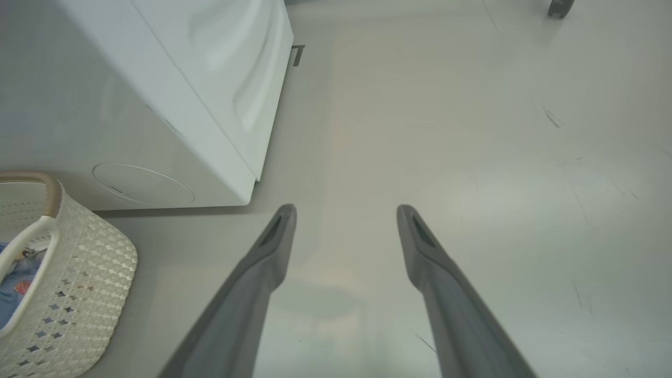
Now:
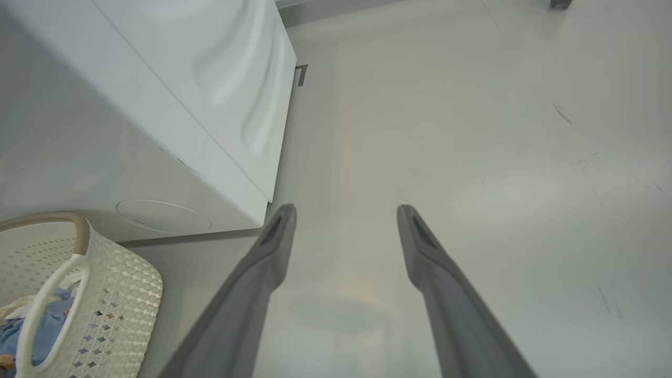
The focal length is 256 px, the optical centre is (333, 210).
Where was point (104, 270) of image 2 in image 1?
[75, 236]
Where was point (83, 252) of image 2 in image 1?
[53, 214]
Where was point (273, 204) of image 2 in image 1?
[260, 184]
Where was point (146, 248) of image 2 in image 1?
[121, 219]
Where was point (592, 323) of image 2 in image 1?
[565, 318]
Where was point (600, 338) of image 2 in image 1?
[571, 333]
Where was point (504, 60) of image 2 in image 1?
[501, 62]
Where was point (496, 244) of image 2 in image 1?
[480, 239]
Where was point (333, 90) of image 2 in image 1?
[330, 74]
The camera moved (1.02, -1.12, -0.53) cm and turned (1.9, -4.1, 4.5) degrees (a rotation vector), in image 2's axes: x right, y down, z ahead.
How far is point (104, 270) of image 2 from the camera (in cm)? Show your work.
Same point in image 1: (75, 236)
Lens distortion: too large to triangulate
Depth by eye ≈ 29.0 cm
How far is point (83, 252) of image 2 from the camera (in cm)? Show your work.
Same point in image 1: (53, 214)
Lens distortion: too large to triangulate
Depth by eye ≈ 26.4 cm
